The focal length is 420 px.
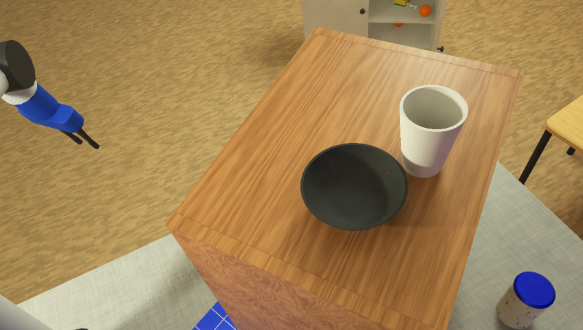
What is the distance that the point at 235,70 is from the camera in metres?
2.650

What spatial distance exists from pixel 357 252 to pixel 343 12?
6.618 ft

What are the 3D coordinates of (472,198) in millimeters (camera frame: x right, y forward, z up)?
(197, 461, -36)

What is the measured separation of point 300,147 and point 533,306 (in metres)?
0.507

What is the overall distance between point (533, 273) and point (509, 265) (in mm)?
141

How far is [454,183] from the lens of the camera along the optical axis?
0.475 metres

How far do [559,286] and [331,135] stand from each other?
636 mm

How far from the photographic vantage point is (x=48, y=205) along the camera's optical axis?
2.154 metres

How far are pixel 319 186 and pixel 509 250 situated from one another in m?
0.623

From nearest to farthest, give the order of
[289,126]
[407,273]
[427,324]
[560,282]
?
1. [427,324]
2. [407,273]
3. [289,126]
4. [560,282]

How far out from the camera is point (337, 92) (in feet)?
1.915

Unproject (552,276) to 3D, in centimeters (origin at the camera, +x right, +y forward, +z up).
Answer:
(52.8, 85.8, -22.5)

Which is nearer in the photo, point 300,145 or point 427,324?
point 427,324

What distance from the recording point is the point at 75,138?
42.27 inches

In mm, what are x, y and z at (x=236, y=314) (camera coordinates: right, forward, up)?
(-88, 687, -242)

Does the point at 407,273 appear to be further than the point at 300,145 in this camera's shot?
No

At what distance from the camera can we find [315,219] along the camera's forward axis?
465 mm

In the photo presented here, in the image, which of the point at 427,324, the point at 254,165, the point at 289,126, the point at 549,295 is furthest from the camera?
the point at 549,295

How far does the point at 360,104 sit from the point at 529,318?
1.698 feet

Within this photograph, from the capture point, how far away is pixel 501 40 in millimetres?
2550

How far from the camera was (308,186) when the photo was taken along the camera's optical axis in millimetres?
467

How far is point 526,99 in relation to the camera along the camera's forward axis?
2.245 meters

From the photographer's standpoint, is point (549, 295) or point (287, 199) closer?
point (287, 199)
